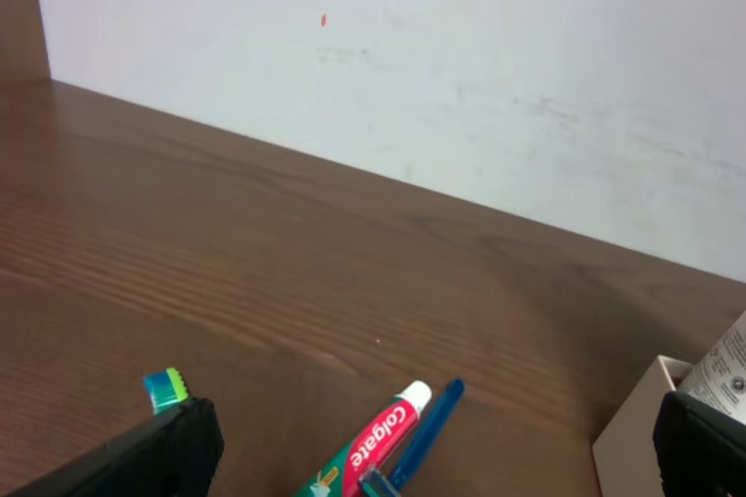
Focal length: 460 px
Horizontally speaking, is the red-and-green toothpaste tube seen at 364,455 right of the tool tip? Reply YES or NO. NO.
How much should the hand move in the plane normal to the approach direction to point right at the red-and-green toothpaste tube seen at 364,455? 34 millimeters to the left, 136 millimeters down.
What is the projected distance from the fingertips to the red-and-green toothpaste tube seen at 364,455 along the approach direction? 107 millimeters.
